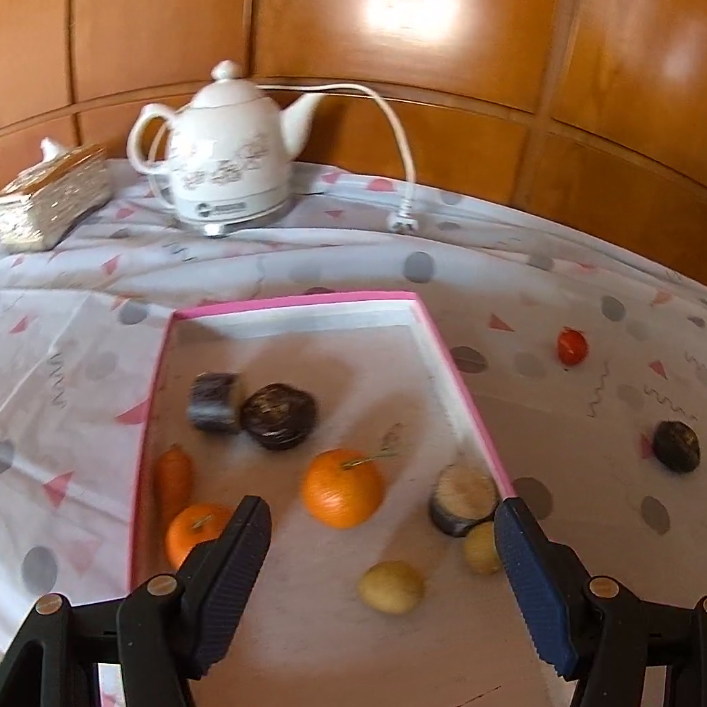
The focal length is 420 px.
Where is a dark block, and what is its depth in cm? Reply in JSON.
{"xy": [213, 401], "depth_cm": 21.9}
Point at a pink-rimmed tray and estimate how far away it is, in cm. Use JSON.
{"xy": [456, 382], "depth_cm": 25.6}
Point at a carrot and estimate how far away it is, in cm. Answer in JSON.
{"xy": [174, 479], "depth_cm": 19.8}
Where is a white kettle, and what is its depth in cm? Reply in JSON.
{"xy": [227, 159], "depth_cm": 36.3}
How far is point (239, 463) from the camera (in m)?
0.230
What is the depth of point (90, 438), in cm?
22.8
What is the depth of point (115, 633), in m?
0.059
